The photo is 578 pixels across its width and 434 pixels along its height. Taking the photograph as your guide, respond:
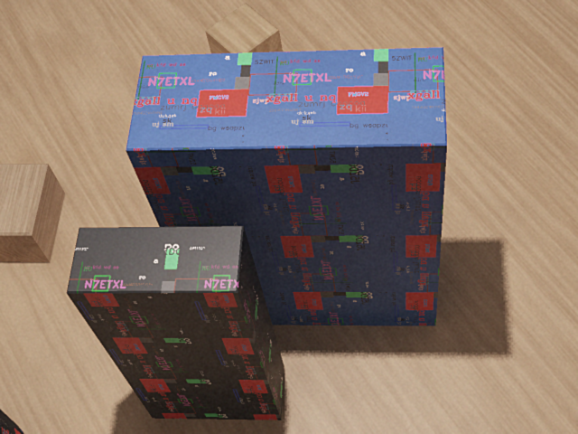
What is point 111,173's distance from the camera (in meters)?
0.70

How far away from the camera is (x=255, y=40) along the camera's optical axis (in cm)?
70.2

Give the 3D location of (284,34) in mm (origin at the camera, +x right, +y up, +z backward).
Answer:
(-3, 147, -756)

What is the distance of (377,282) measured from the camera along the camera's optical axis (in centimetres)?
56.2

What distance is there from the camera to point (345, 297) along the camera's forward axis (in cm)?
58.2

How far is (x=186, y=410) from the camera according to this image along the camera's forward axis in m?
0.58

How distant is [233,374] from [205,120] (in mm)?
151

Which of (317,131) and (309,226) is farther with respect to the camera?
(309,226)

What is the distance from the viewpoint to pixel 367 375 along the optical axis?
59.8 cm

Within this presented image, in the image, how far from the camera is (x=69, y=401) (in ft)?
2.00

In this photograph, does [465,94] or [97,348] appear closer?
[97,348]

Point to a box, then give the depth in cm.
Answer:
(181, 318), 46.5 cm

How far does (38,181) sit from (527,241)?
13.41 inches

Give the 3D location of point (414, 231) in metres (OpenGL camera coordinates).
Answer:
(0.068, -0.008, -0.508)

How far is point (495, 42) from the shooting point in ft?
2.39

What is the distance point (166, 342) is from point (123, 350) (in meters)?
0.03

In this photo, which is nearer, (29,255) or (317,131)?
(317,131)

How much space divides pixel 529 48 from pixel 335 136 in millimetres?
333
